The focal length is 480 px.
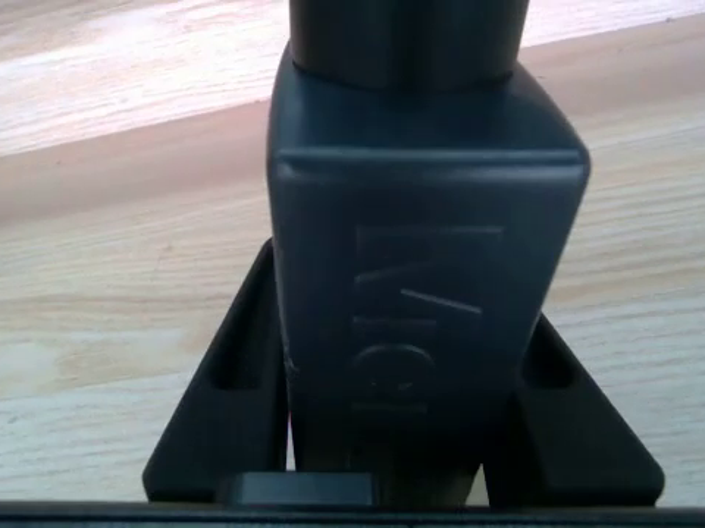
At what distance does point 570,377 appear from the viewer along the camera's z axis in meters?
0.086

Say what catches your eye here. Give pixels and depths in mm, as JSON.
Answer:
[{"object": "bottle", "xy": [423, 220], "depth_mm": 55}]

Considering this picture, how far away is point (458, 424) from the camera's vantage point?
0.080m

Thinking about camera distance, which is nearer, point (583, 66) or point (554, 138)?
point (554, 138)

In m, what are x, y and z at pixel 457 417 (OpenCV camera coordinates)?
(0.017, 0.025, 0.079)

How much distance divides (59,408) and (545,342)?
0.183 meters

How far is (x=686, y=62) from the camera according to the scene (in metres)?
0.314

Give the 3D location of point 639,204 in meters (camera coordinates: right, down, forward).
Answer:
(0.127, -0.026, 0.217)

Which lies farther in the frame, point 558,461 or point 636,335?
point 636,335

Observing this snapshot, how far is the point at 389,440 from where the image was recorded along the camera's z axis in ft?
0.270

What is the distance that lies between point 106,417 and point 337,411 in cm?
13.9

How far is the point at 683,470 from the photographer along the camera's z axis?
0.131m

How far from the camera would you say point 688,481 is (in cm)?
12.9

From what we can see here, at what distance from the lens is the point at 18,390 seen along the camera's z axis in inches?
7.71

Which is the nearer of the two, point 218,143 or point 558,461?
point 558,461

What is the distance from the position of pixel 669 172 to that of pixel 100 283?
0.285 m

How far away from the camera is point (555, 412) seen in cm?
7.8

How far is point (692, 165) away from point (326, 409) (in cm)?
23.7
